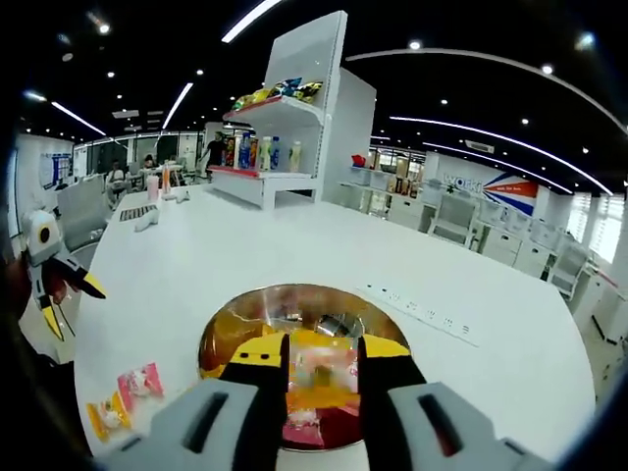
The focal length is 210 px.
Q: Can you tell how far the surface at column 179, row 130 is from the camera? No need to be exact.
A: It's about 5123mm away.
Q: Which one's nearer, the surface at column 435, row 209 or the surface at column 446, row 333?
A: The surface at column 446, row 333.
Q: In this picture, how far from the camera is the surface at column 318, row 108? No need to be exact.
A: Somewhere near 939mm.
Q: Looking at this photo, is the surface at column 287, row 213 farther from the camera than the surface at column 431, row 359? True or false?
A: True.
